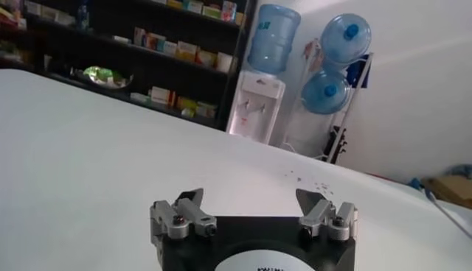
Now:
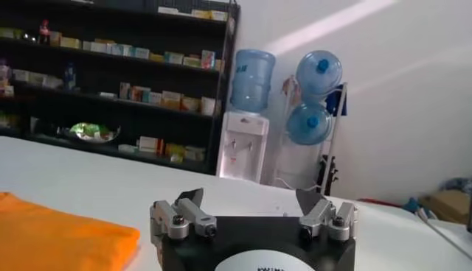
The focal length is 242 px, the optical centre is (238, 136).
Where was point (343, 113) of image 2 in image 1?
[363, 85]
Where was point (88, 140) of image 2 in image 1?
[101, 84]
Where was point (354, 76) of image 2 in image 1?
[382, 47]
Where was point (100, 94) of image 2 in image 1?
[114, 38]
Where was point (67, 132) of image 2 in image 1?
[80, 74]
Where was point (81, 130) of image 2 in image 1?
[94, 74]
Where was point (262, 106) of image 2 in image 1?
[281, 68]
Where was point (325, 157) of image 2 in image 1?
[336, 128]
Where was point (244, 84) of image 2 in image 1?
[264, 43]
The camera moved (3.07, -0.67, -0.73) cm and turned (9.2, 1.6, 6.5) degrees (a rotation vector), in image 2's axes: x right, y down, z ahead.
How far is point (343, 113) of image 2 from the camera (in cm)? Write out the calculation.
In image 1: (363, 85)
Lens distortion: small
Without the rotation = (363, 85) rotated by (-9.2, -1.6, -6.5) degrees = (347, 112)
Parallax in x = 347 - 343 = 4 px, too small to triangulate
Depth by eye ~ 153.6 cm
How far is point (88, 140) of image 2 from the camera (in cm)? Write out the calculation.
In image 1: (101, 84)
Lens distortion: small
Without the rotation = (101, 84) rotated by (-9.2, -1.6, -6.5) degrees = (91, 139)
Parallax in x = 91 - 88 = 3 px, too small to triangulate
Depth by eye ~ 179.0 cm
